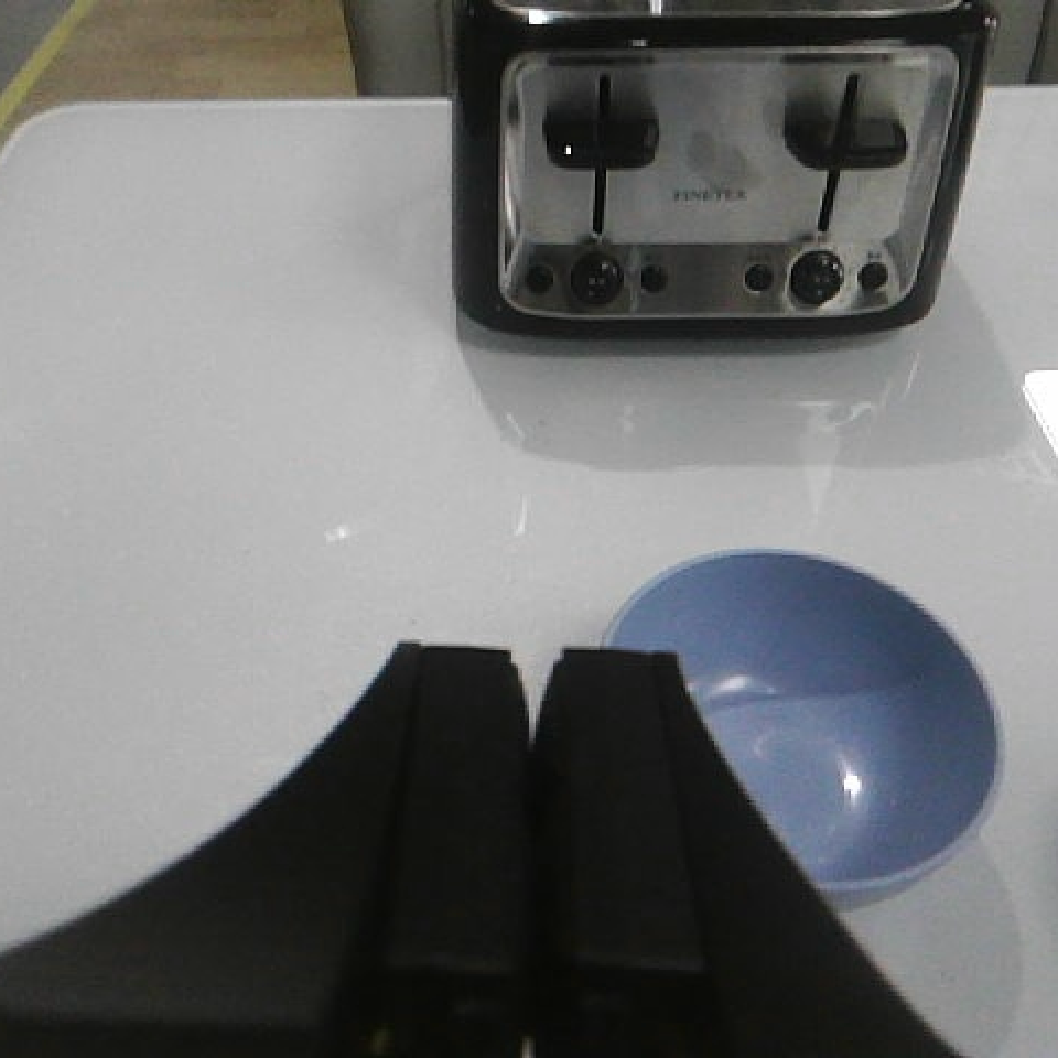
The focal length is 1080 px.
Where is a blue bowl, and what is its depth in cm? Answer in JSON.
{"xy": [847, 710], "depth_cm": 41.9}
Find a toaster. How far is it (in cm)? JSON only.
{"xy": [684, 166], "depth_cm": 53.5}
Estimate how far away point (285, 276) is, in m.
0.664
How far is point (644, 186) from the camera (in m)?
0.541
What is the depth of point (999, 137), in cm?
79.8
